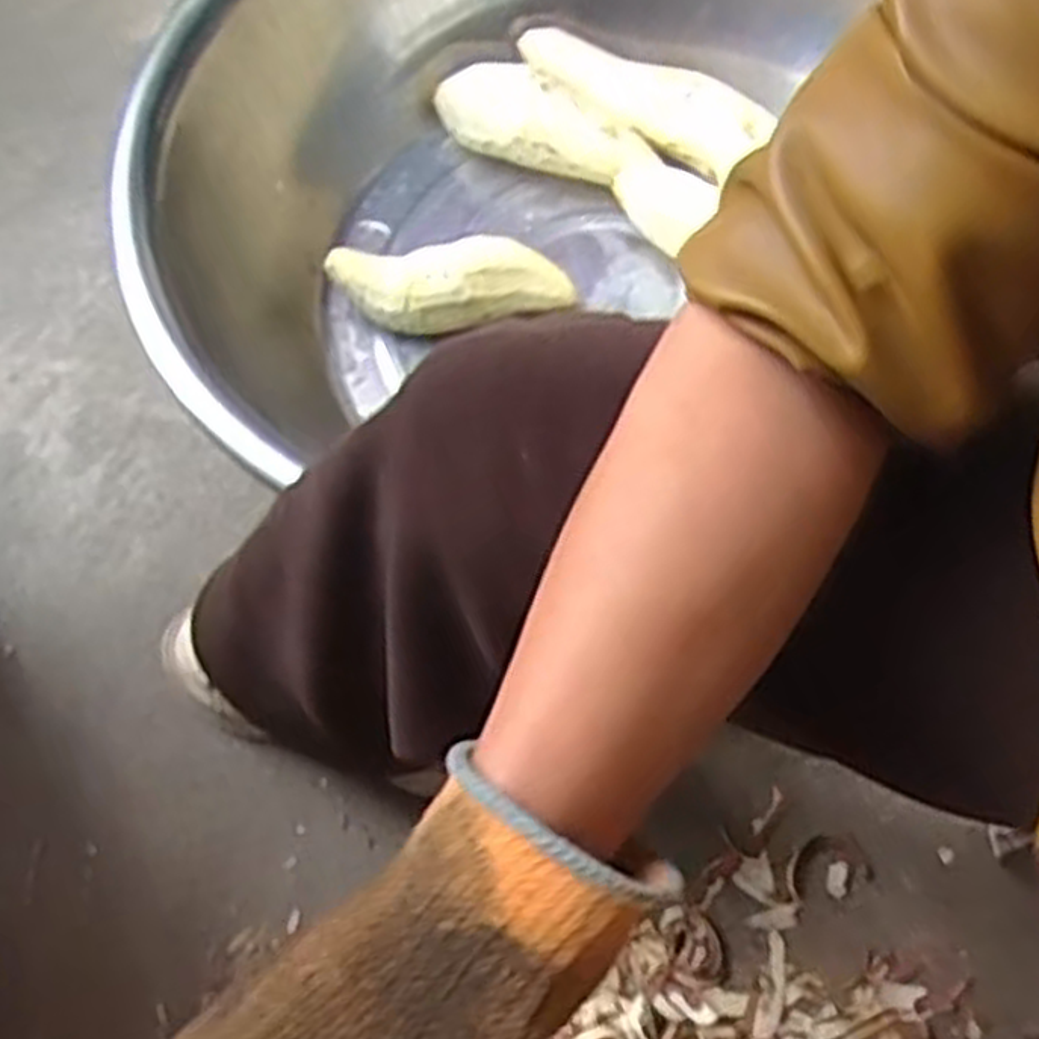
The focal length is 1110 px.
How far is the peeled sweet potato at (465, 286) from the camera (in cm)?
94.0
